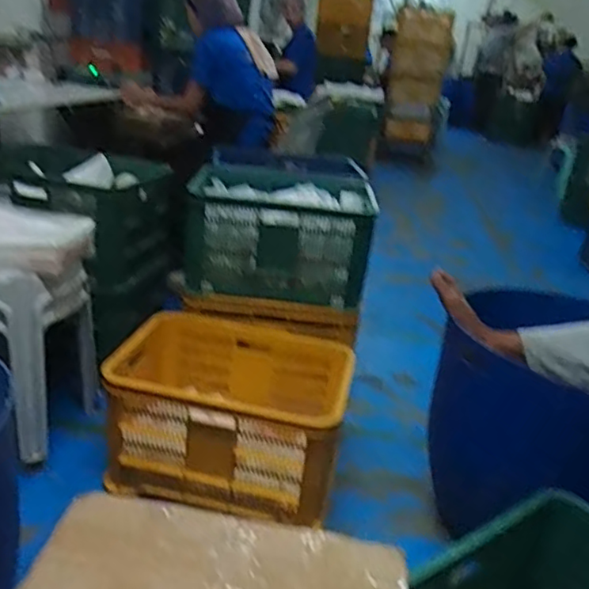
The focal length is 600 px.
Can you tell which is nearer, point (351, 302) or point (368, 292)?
point (351, 302)

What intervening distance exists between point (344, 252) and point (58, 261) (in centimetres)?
69.0

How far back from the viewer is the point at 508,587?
1.04m

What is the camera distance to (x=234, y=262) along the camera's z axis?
1583 mm

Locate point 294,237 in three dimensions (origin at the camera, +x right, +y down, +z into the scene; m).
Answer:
(-0.001, -0.146, 1.557)

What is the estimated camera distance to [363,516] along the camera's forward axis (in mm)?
1348

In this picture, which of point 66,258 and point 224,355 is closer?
point 66,258

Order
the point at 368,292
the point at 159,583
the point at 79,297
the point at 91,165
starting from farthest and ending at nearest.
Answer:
the point at 368,292
the point at 91,165
the point at 79,297
the point at 159,583

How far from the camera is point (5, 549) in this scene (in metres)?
0.77

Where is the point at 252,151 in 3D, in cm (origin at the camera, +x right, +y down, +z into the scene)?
(-14.9, -51.4, 217.2)

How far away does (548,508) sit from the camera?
1034 millimetres

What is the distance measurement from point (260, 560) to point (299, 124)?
1.70 meters

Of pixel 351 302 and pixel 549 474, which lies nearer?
pixel 549 474

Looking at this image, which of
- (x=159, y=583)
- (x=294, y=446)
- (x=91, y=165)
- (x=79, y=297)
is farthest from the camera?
(x=91, y=165)

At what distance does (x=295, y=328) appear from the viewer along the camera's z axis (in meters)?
1.65

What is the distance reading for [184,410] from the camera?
123.1 cm

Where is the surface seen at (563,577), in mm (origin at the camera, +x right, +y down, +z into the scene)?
(497, 523, 1117)

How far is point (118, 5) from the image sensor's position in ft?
7.92

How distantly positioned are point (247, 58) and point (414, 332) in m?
1.11

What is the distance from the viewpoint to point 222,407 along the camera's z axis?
1.22 m

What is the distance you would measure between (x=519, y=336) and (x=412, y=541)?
1.618 feet

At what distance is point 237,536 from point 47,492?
0.72m

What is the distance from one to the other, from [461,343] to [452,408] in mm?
148
